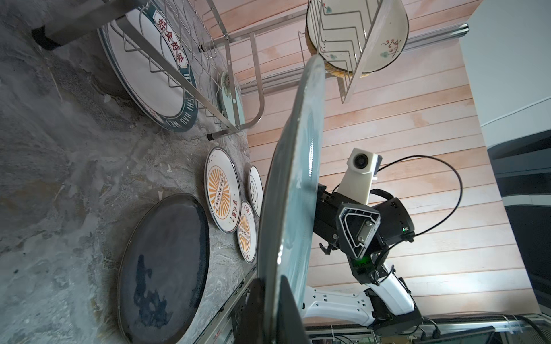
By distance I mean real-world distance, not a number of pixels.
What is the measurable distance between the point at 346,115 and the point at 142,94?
0.797m

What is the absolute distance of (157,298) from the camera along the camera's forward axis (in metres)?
0.243

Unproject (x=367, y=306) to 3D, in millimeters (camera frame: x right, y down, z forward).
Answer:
(253, 312, 498)

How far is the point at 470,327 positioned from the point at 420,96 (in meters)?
0.815

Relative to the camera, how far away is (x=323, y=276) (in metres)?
0.821

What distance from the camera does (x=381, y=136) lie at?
0.830m

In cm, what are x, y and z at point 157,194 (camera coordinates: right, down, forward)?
(-16.6, 2.3, 28.4)

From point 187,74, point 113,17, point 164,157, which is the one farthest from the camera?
point 187,74

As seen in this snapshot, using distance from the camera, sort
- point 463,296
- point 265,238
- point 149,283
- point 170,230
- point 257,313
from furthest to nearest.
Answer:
point 463,296 > point 170,230 > point 149,283 > point 265,238 > point 257,313

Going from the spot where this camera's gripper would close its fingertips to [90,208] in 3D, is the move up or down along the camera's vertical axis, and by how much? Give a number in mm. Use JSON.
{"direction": "up", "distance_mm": 22}

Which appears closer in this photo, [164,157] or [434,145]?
[164,157]

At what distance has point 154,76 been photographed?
1.027 feet

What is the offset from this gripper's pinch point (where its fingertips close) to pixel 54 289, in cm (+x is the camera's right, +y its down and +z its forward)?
(-17.6, 3.5, 6.4)

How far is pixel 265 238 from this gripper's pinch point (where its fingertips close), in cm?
2.2

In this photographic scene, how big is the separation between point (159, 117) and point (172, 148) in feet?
0.186

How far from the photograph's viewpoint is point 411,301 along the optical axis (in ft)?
1.489

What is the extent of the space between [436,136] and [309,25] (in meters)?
0.752

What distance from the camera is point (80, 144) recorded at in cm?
19.5

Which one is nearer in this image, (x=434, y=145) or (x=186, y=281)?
(x=186, y=281)

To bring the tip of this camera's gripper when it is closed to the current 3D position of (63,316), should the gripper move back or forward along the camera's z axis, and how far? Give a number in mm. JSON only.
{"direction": "forward", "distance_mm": 66}

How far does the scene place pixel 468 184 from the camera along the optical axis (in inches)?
30.07

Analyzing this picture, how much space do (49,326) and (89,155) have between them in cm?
14.2

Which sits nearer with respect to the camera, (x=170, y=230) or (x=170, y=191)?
(x=170, y=230)

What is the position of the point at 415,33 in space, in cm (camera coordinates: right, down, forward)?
(59.2, -54.9, 78.7)

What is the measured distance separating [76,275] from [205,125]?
361 mm

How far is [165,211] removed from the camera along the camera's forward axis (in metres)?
0.272

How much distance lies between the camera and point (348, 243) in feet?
0.756
